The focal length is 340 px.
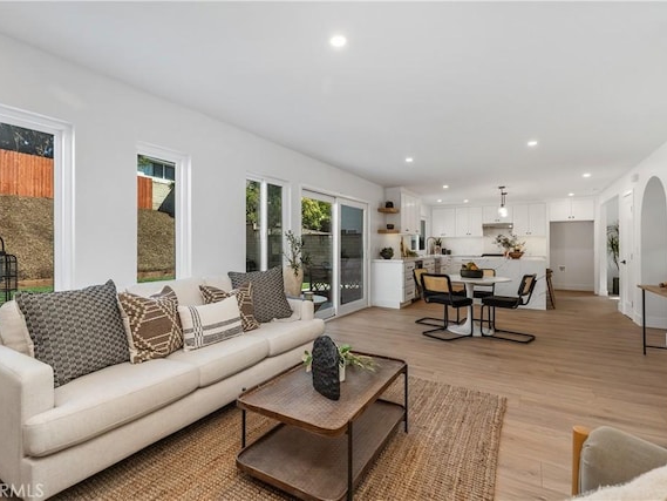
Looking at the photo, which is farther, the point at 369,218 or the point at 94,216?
the point at 369,218

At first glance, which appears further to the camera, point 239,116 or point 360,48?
point 239,116

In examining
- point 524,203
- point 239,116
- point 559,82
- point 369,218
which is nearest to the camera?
point 559,82

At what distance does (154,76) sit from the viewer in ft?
8.62

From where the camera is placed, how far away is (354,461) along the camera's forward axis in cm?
176

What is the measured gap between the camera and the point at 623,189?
6360 mm

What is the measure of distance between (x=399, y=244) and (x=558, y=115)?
14.3 ft

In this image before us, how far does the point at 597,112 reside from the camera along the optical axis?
3.41 m

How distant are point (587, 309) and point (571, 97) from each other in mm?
5198

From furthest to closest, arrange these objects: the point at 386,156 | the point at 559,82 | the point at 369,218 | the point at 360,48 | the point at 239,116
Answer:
the point at 369,218 > the point at 386,156 > the point at 239,116 > the point at 559,82 > the point at 360,48

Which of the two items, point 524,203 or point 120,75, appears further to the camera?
point 524,203

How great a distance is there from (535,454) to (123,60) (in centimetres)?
368

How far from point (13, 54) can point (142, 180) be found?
113 centimetres

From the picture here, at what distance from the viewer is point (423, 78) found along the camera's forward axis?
8.82ft

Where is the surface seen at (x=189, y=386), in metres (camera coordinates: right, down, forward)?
(-0.87, 0.82, 2.05)

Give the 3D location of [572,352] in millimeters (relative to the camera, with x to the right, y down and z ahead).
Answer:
(2722, 1164, 4029)

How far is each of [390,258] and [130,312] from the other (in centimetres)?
556

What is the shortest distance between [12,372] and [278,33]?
2.27 metres

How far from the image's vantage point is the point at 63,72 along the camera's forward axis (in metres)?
2.37

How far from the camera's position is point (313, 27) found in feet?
6.69

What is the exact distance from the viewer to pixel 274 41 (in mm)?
2177

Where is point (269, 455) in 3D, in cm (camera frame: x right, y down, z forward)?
(-34, 109, 181)

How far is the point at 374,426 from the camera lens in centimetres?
210
